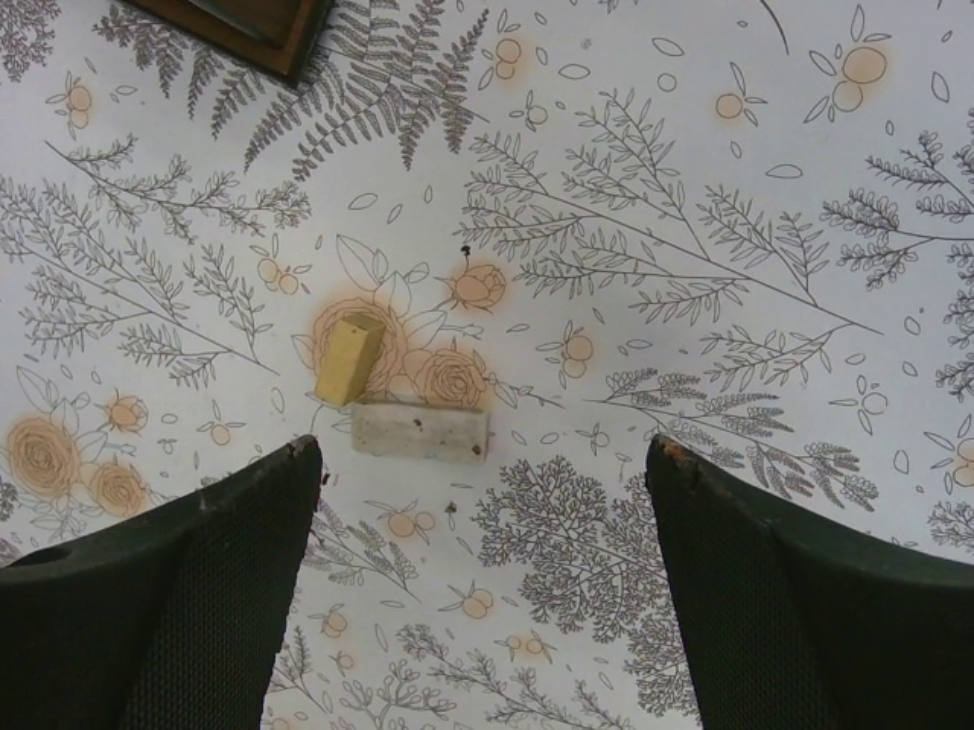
Could you work out how far sideways the hand must move to line up with the tiny tan block (cm)? Answer in JSON. Positive means right.
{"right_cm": -5.0}

Where does the pale speckled bar sit, left or right, with respect to the gripper? Answer in JSON.
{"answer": "left"}

Along the gripper's forward direction, how far do the fingertips have left to the tiny tan block (cm)? Answer in JSON.
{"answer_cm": 6.4}

If the gripper moves 11 centimetres in the direction it points, is it still short of the pale speckled bar, or not? Answer in JSON.
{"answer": false}

